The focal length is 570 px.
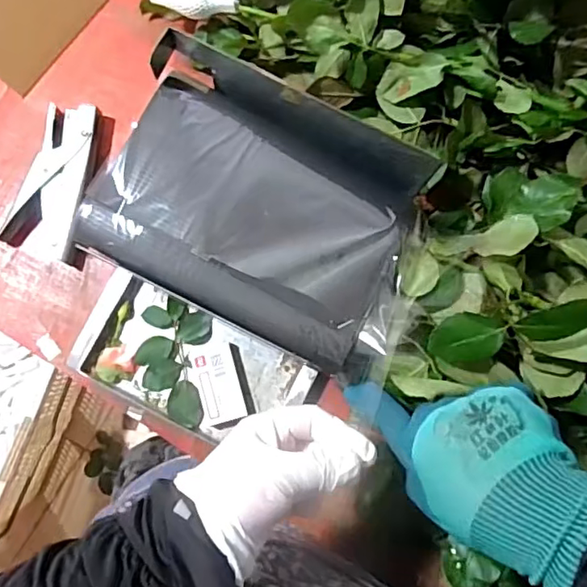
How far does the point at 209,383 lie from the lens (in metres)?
0.514

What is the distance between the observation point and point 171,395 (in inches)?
20.58

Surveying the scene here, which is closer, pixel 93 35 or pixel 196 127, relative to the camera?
pixel 196 127

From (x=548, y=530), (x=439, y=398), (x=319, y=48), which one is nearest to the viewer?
(x=548, y=530)

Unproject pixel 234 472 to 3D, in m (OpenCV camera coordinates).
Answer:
(-0.034, 0.102, 0.322)

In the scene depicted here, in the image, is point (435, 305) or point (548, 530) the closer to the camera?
point (548, 530)

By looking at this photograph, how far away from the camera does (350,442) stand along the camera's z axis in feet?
1.172

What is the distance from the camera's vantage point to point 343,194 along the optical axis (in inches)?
15.63

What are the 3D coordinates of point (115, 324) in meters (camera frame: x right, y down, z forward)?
(-0.167, 0.029, 0.524)

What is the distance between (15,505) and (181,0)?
0.894 m

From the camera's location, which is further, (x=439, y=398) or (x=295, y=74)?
(x=295, y=74)

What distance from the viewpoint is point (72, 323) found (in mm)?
537

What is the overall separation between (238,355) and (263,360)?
2.5 cm

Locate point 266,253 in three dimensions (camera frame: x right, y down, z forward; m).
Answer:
(-0.019, -0.027, 0.389)

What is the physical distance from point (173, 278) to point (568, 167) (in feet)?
1.130

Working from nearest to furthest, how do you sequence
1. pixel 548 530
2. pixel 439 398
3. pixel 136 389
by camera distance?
pixel 548 530, pixel 439 398, pixel 136 389

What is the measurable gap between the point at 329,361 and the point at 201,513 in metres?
0.139

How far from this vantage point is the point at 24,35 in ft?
1.781

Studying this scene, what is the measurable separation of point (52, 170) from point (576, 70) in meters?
0.473

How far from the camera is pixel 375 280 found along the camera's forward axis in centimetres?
38.8

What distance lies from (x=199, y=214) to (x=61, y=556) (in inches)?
8.91

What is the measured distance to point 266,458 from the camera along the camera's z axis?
1.088 feet

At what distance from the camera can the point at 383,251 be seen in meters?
0.387
